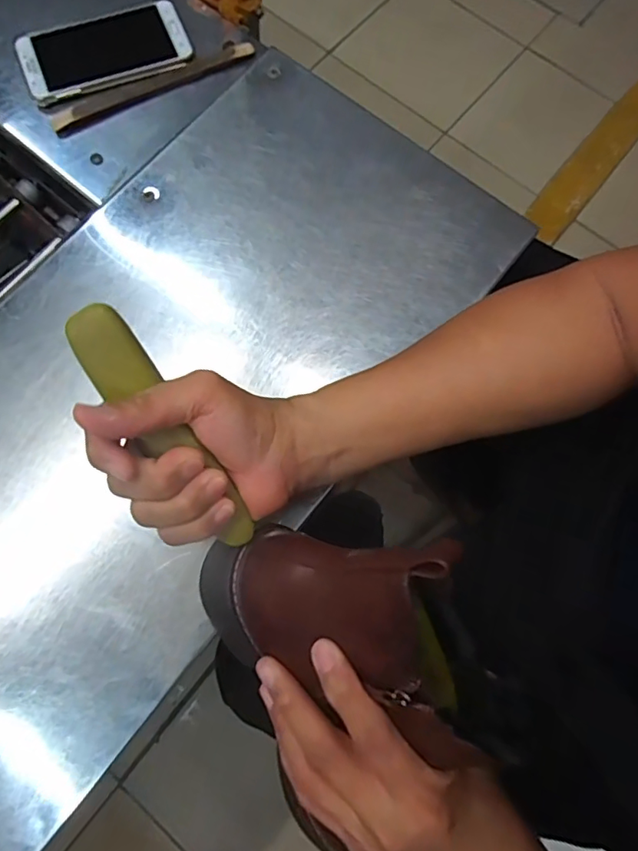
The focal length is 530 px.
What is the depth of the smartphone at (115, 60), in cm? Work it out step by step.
Edge pixels: (23, 74), (183, 25)
Actual size parallel to the image plane ≈ 15.5 cm
Size in the image = sqrt((183 - 23)^2 + (74 - 25)^2) = 167 px
Distance from the camera = focal length * actual size / size in the image = 530 * 15.5 / 167 = 49.2 cm
